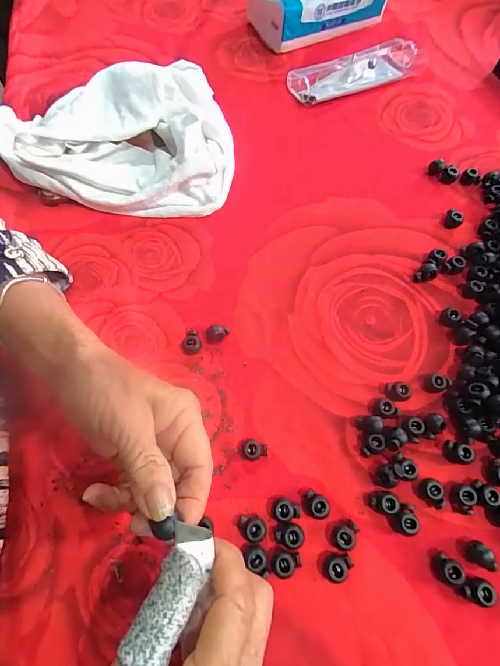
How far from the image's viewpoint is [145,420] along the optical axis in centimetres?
19.6

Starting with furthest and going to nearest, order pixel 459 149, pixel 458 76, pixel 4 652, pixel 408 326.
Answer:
pixel 458 76 > pixel 459 149 > pixel 408 326 > pixel 4 652

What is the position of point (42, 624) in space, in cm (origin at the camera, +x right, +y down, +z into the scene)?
(-12.5, 17.6, 21.0)

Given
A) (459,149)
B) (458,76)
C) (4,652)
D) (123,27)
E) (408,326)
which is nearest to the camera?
(4,652)

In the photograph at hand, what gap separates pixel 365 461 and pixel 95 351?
0.204 metres

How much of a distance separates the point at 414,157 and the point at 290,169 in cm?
13.5

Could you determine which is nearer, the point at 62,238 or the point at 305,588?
the point at 305,588

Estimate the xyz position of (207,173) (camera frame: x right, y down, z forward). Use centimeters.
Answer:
(-3.9, -14.8, 32.0)

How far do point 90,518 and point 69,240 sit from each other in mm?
241

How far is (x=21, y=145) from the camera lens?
1.002 feet

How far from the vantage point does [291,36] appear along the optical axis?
1.386 ft

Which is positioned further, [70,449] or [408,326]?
[408,326]

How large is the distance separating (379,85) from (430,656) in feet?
1.749

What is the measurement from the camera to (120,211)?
1.098 ft

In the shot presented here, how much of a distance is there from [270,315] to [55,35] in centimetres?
47.5

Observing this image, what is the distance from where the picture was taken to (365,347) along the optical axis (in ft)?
0.964

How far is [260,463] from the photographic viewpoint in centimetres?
25.7

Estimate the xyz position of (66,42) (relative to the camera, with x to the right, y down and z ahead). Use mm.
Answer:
(-235, -372, 444)

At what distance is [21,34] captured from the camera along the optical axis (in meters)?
0.434

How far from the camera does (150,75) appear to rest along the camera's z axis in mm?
325

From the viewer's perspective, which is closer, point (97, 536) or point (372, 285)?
point (97, 536)

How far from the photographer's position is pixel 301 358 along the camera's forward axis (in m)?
0.291

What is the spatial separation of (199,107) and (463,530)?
1.383 ft
